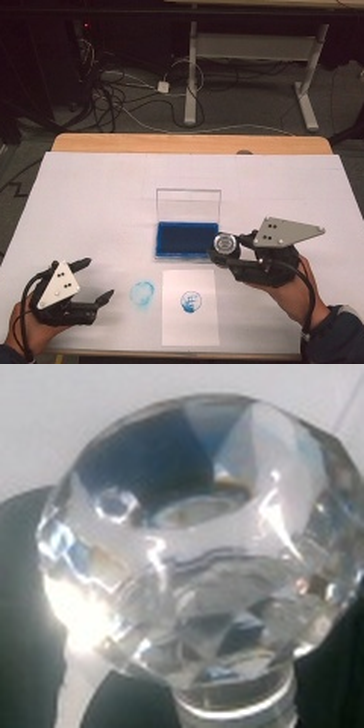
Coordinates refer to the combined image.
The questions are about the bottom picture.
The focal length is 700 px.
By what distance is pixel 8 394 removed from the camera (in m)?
0.412

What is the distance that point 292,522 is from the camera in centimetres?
7.0

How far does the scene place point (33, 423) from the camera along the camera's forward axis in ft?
1.281

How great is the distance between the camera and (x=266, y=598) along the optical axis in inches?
2.74

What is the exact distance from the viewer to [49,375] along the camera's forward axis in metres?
0.431

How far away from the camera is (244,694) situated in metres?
0.075

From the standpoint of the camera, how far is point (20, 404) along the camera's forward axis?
0.405m

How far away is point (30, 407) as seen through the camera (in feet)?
1.317
